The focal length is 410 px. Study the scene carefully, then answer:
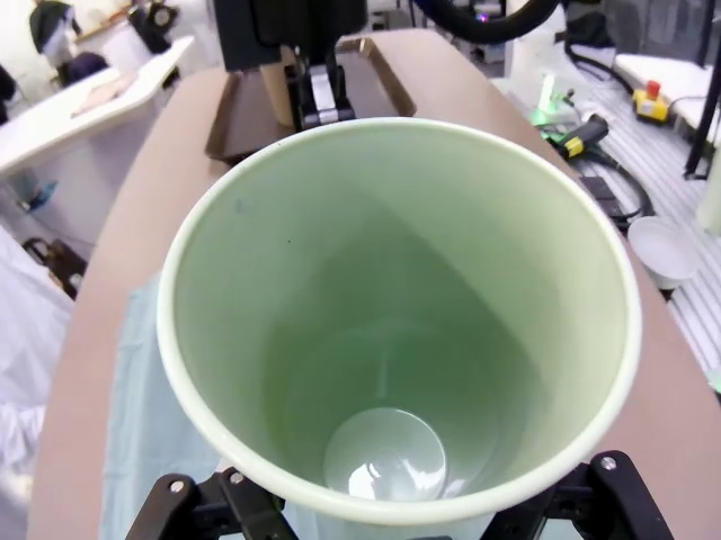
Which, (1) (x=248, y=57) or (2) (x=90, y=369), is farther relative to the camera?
(2) (x=90, y=369)

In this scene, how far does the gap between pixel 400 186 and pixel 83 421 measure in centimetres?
34.8

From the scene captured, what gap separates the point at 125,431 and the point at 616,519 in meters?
0.339

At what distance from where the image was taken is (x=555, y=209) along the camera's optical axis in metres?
0.101

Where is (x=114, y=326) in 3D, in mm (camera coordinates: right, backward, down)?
(-247, -360, 51)

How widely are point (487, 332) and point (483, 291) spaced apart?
0.64 inches

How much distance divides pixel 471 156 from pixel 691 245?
21.10 inches

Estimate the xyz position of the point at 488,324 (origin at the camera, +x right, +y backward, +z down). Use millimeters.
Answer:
(45, -139, 17)

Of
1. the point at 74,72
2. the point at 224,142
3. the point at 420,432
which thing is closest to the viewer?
the point at 420,432

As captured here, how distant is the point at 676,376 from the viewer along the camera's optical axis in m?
0.251

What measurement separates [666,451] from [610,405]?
0.255 meters

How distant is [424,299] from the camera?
150 mm

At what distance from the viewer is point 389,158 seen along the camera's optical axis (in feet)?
0.389

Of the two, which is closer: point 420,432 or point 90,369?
point 420,432

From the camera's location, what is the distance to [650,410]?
0.240m

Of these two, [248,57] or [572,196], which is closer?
[572,196]

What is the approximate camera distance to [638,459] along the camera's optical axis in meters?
0.219

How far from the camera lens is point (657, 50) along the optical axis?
2.573 meters

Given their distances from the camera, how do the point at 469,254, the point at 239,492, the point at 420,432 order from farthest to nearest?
the point at 420,432, the point at 469,254, the point at 239,492

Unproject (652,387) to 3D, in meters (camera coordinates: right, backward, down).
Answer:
(0.227, -0.251, 0.086)

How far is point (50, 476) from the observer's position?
10.08 inches

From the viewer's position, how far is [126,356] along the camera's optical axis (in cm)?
33.3

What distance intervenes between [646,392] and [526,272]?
0.233 metres
